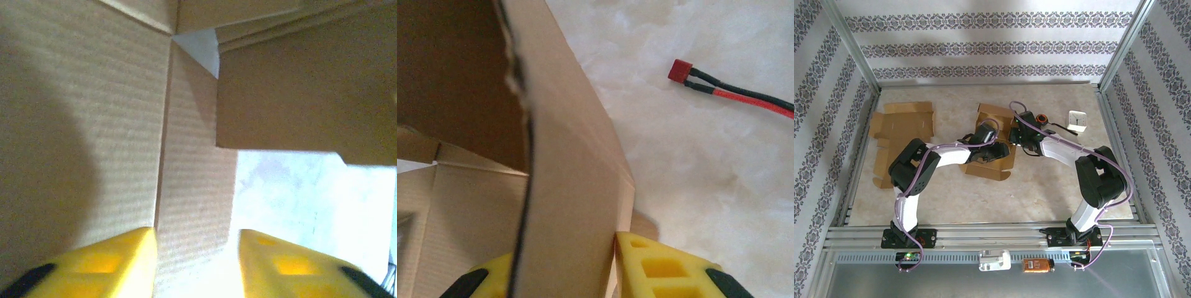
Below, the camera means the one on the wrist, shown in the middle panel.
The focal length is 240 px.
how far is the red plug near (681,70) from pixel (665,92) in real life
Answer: roughly 0.017 m
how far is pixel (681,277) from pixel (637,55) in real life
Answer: roughly 0.156 m
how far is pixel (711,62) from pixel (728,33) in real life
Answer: roughly 0.021 m
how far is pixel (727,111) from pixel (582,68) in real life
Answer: roughly 0.109 m
